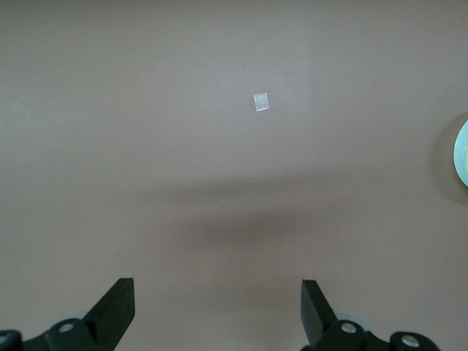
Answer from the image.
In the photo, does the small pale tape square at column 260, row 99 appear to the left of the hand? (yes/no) no
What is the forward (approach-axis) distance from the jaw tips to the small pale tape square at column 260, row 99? 374 mm
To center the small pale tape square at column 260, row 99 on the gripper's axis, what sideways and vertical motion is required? right 54 mm, up 177 mm
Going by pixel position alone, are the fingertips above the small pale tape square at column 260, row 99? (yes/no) no
